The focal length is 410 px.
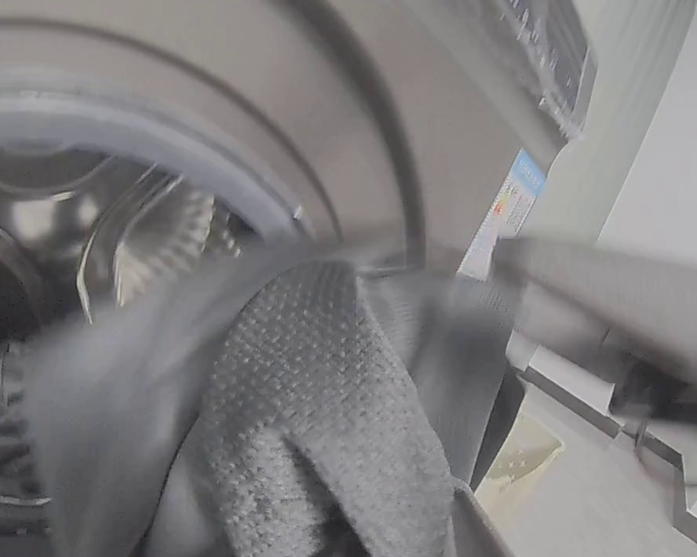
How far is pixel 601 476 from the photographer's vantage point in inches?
57.03

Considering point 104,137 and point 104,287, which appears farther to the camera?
point 104,287

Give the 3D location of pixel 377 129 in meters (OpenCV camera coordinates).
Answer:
(0.014, -0.077, 0.203)

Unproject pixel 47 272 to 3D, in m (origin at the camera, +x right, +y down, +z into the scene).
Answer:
(-0.318, -0.004, 0.388)

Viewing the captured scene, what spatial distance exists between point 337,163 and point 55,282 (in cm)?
36.9

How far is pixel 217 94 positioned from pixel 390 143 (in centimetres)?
9.4

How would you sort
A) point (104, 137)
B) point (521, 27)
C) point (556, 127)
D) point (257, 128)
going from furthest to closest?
point (556, 127) > point (521, 27) > point (257, 128) > point (104, 137)

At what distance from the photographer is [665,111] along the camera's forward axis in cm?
193.4

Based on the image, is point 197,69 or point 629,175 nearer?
point 197,69

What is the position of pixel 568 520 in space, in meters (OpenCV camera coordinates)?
(0.675, 0.790, 1.073)

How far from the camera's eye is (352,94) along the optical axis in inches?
7.31

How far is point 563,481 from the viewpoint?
1.31 m

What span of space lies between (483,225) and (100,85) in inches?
10.20

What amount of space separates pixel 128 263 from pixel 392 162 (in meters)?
0.35

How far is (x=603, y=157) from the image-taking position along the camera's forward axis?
1.72m

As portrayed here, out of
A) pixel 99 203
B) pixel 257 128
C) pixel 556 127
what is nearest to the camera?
pixel 257 128

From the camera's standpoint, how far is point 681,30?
1.76m

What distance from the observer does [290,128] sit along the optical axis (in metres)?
0.18

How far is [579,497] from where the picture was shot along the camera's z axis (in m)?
1.23

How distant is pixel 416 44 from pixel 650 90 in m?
2.48

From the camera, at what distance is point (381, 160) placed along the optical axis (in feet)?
0.71

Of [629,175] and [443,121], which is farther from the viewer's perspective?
[629,175]

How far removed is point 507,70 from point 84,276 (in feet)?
1.47
